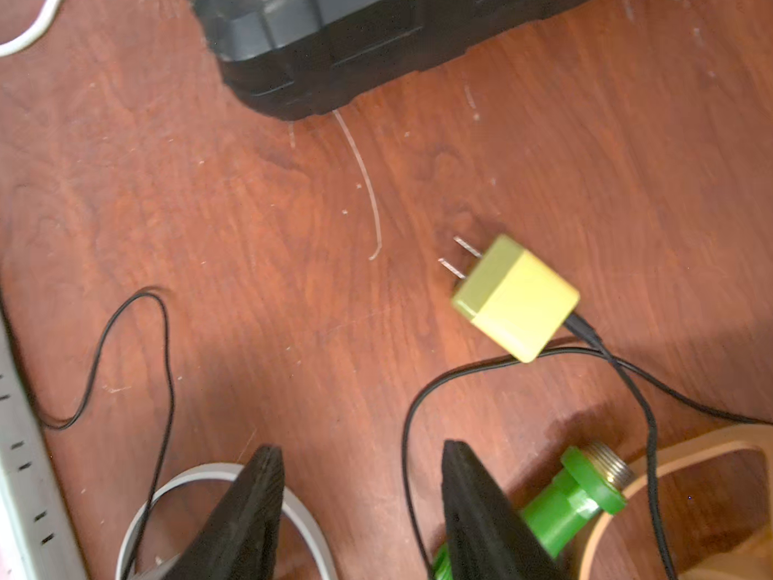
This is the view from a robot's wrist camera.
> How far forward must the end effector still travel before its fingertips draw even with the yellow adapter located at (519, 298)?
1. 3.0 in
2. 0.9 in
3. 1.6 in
1
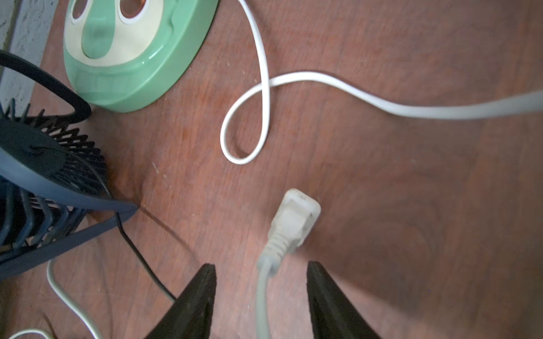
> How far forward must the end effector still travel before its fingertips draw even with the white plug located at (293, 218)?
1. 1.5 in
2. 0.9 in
2
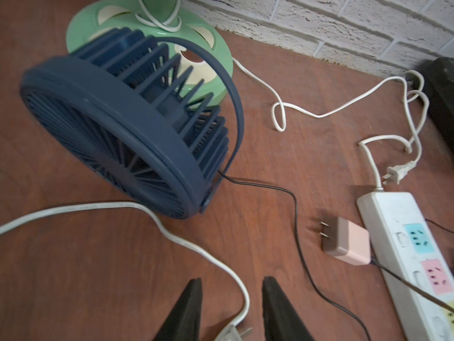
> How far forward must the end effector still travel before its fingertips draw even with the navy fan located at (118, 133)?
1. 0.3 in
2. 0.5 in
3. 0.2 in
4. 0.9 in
4
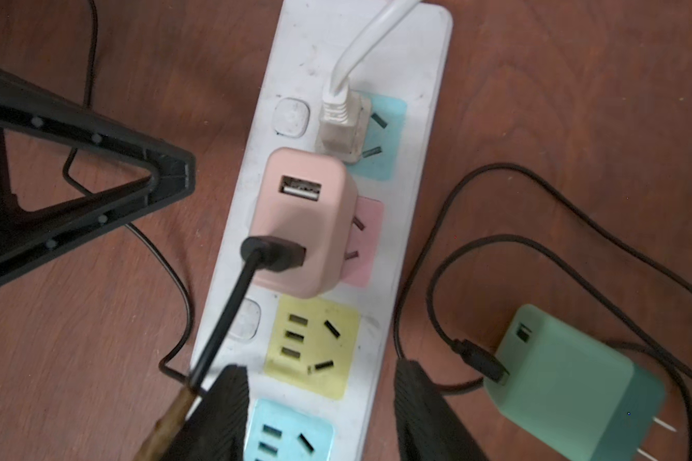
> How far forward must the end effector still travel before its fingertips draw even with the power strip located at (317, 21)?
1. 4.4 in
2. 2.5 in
1
